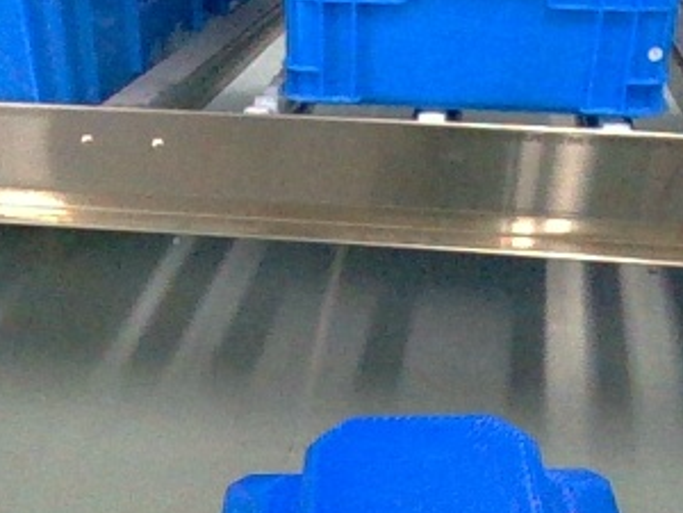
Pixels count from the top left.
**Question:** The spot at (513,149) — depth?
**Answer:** 26.2 inches

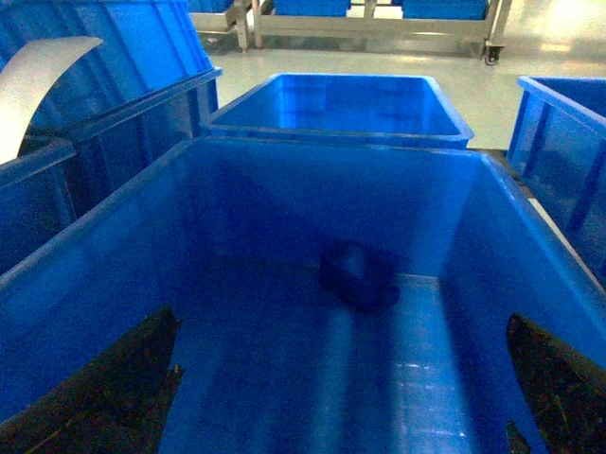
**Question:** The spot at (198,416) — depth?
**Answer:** 12.1 inches

